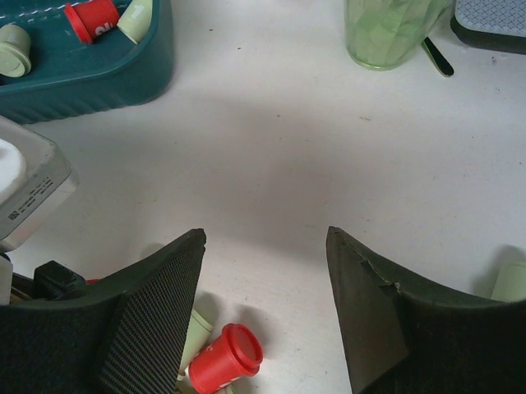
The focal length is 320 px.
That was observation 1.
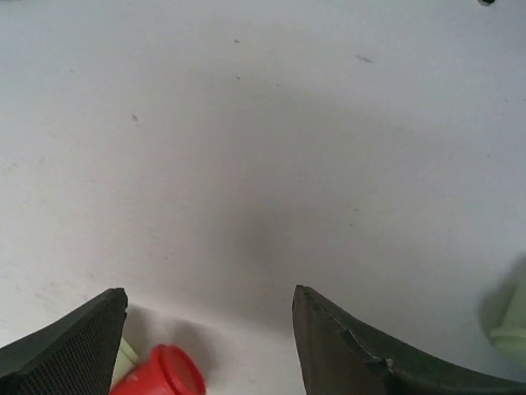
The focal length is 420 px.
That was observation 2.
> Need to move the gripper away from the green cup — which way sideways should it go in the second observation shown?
left
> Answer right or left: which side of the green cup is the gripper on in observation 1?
right
